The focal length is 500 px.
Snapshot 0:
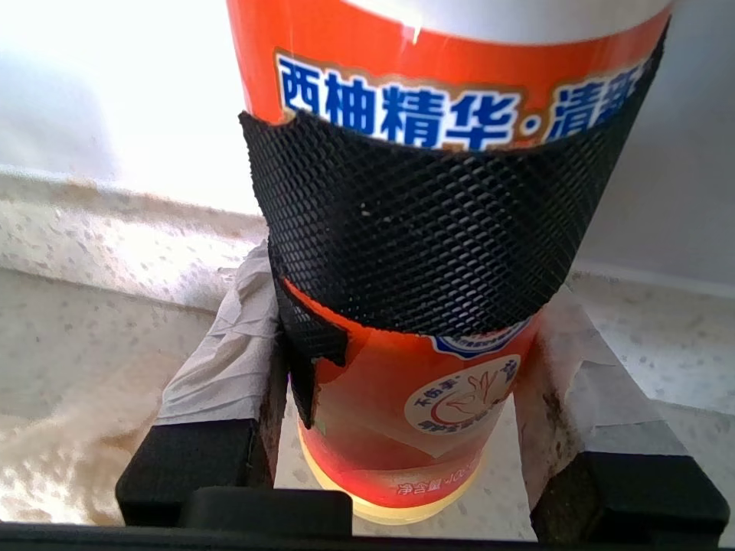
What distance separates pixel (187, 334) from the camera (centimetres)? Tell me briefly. About 18.7 cm.
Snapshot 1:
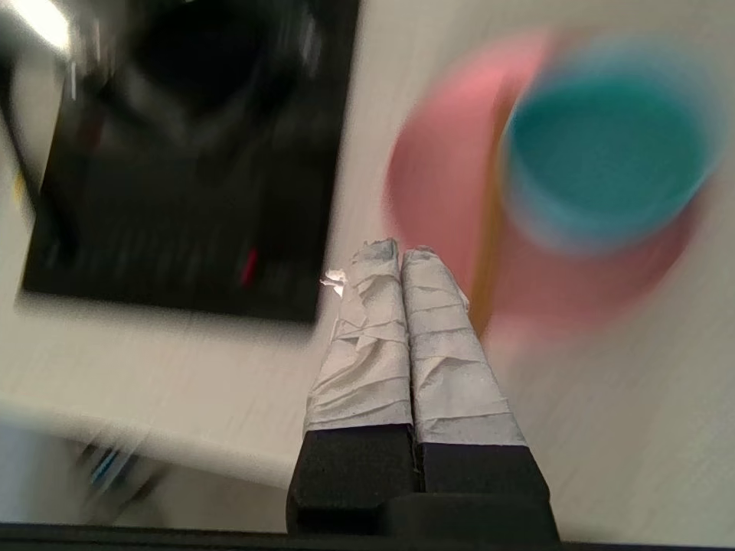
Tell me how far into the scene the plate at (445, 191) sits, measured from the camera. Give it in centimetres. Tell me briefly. Close to 36.3 cm.
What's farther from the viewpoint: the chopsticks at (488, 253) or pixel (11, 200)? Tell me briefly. Farther: pixel (11, 200)
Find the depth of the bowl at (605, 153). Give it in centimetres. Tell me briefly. It's 33.4 cm away.
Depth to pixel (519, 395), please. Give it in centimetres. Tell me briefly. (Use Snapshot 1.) 33.6 cm.
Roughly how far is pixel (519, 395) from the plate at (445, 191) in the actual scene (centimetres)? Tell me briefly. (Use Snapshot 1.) 15.1 cm or so.
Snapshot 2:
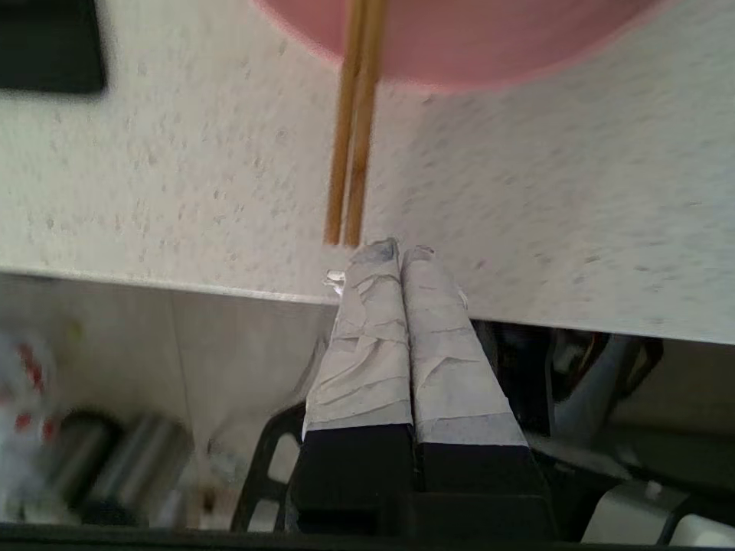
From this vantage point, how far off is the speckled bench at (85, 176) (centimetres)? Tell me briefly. I'd estimate 25.4 cm.
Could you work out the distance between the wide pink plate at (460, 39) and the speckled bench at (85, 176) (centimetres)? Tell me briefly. About 19.7 cm, straight-line.
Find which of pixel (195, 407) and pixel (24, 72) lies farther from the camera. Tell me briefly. Pixel (195, 407) is farther.
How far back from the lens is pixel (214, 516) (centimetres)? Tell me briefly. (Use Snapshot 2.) 149.5 cm or so.
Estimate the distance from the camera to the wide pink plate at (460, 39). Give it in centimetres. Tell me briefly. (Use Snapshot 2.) The depth is 20.2 cm.
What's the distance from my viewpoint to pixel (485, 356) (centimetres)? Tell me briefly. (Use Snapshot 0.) Close to 8.9 cm.
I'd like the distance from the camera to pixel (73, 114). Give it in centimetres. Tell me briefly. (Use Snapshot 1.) I'd estimate 47.3 cm.
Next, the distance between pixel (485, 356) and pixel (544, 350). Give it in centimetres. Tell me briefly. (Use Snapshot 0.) The distance is about 2.1 cm.
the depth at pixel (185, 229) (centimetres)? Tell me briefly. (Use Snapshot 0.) Pixel (185, 229) sits about 16.2 cm away.
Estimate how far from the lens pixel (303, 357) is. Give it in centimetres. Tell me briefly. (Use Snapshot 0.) Looks like 9.9 cm.
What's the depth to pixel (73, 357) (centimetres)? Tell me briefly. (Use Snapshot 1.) 44.1 cm or so.
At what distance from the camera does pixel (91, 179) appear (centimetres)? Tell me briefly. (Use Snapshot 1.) Close to 45.3 cm.
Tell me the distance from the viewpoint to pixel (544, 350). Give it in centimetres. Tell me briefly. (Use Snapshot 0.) 10.3 cm from the camera.
